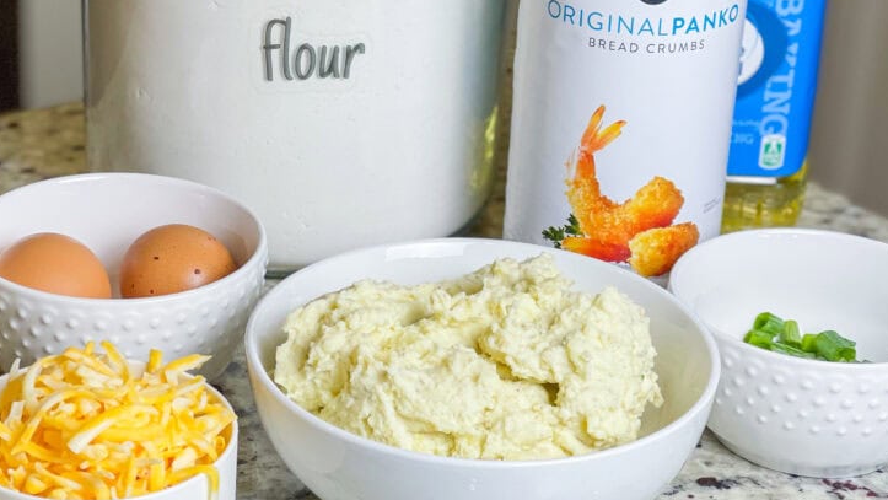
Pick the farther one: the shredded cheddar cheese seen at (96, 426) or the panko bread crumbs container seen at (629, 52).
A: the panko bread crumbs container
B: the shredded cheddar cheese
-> A
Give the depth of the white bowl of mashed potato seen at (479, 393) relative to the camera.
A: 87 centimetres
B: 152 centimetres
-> A
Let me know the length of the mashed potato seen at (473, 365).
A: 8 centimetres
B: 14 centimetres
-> B
